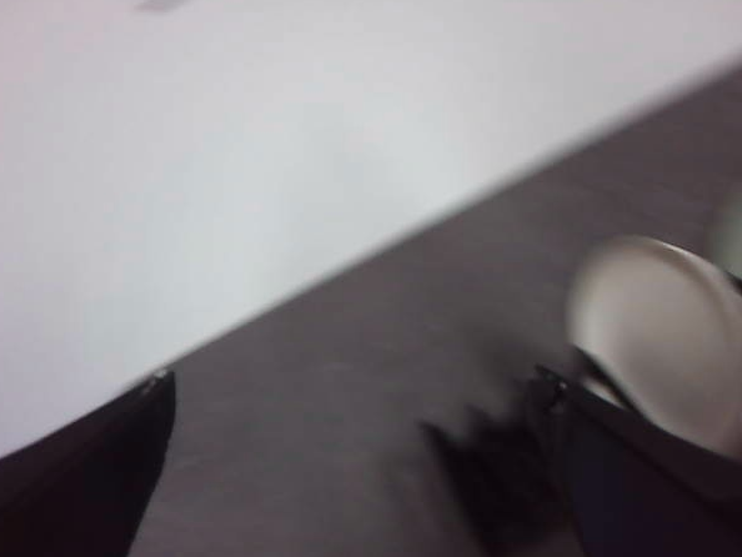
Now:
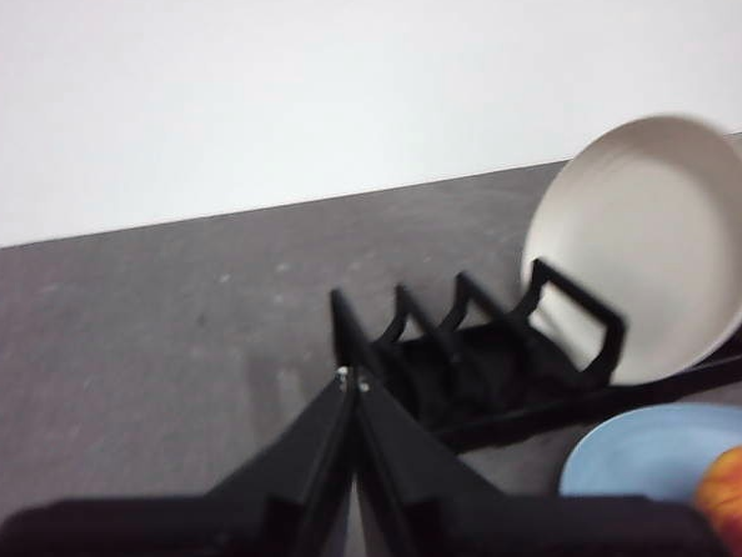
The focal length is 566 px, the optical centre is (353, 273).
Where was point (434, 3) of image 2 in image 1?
[465, 63]
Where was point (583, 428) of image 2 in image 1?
hidden
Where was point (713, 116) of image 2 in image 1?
out of view
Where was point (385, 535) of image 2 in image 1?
on the gripper
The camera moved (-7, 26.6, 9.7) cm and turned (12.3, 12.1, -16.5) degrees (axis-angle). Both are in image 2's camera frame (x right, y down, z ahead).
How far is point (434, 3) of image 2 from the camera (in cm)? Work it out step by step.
Same point in image 1: (465, 63)
Lens distortion: small
Corrected for the turn = (465, 63) rotated by (-12.3, -12.1, 16.5) degrees = (377, 216)
Parallax in y = 216 - 3 = 213 px
Pixels from centre = 216 - 273 = -57 px
Depth = (focal length × move down - pixels from centre × move ahead) / parallax = (566 × 26.6 - (-57) × 9.7) / 213 = (15055.6 - (-552.9)) / 213 = 15608.5 / 213 = 73.3 cm
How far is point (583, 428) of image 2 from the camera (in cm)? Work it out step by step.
Same point in image 1: hidden, so can't triangulate
Estimated depth ≈ 39.2 cm
